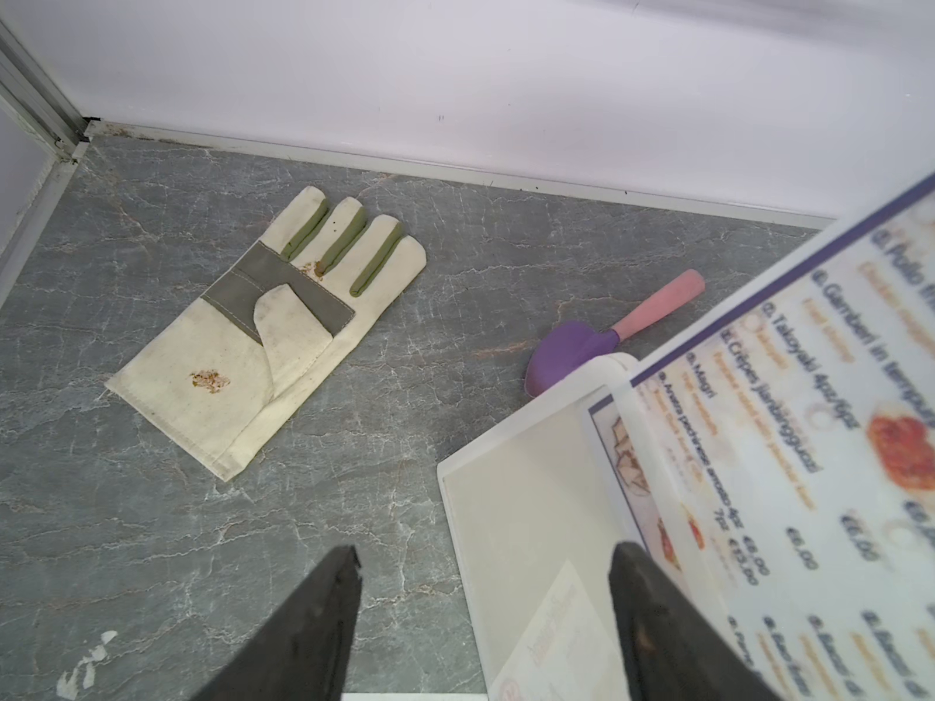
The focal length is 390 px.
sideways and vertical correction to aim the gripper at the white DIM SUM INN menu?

Shift it 96 mm to the right and 32 mm up.

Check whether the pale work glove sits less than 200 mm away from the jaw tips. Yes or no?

No

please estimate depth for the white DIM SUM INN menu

About 100 mm.

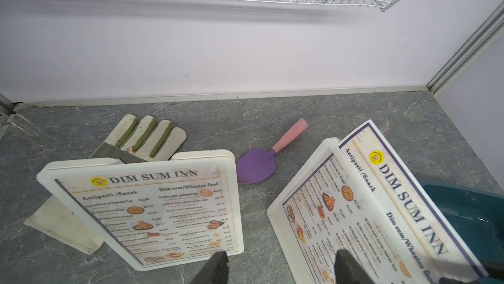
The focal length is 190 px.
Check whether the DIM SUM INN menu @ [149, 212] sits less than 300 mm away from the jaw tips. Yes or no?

Yes

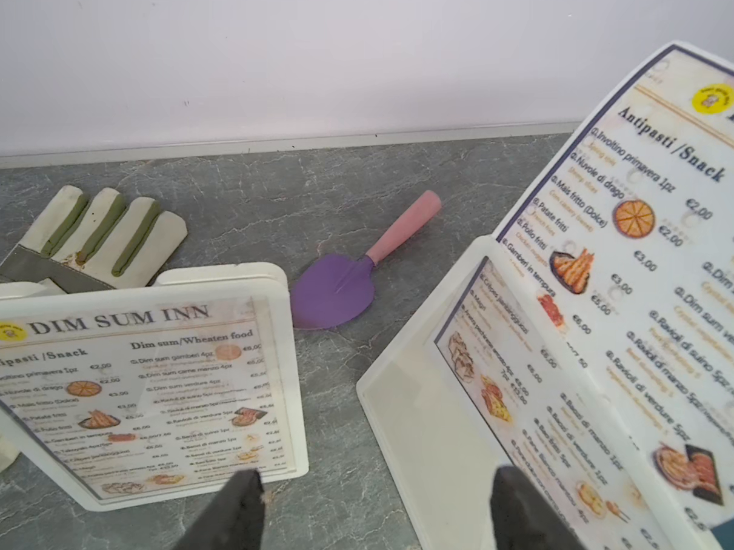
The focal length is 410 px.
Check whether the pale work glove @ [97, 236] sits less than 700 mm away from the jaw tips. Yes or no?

Yes

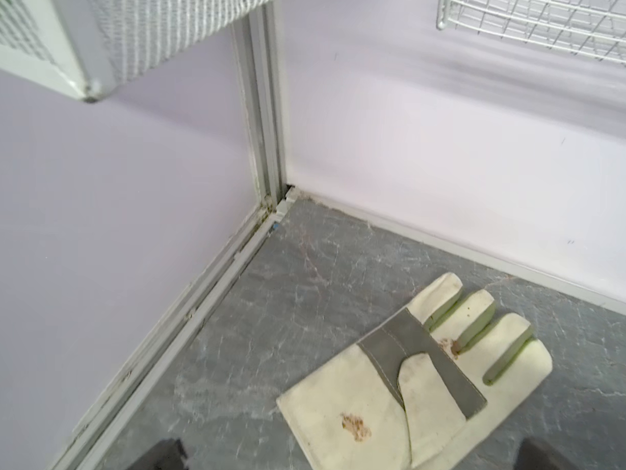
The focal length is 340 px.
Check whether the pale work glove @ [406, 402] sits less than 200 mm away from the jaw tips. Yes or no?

No

